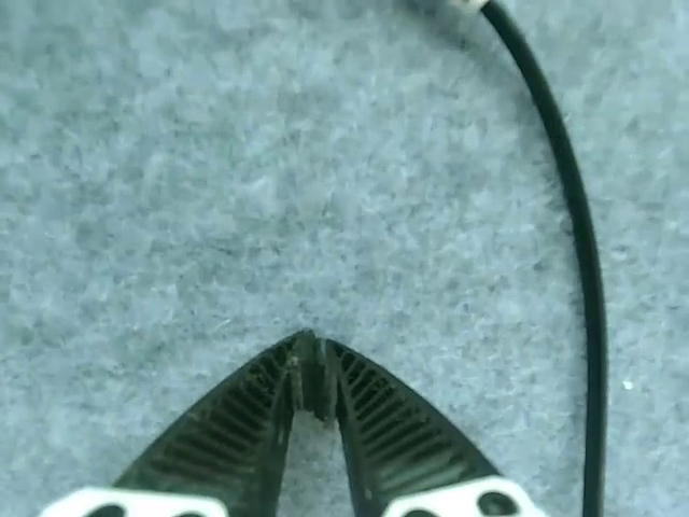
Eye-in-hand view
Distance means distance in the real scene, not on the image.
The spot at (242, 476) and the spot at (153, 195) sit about 0.06 m from each other.
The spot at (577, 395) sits 0.12 m from the camera.
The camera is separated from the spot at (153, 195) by 0.11 m.
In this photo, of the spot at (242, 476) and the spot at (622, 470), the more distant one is the spot at (622, 470).
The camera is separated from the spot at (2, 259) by 0.11 m.
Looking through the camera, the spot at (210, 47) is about 0.10 m away.
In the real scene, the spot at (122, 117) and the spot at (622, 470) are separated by 0.15 m, point to point.
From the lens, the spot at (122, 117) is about 0.11 m away.
